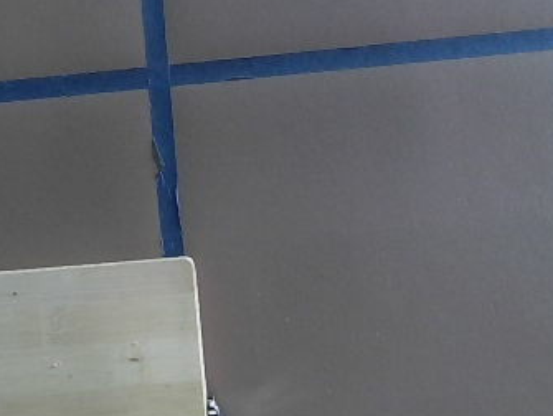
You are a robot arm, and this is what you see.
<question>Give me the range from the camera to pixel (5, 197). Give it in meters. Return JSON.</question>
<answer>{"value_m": 0.350}</answer>
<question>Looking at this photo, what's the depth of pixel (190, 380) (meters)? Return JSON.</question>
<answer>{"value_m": 0.338}</answer>
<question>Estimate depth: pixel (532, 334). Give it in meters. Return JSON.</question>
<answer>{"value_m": 0.364}</answer>
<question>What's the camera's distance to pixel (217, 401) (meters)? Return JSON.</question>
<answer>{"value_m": 0.352}</answer>
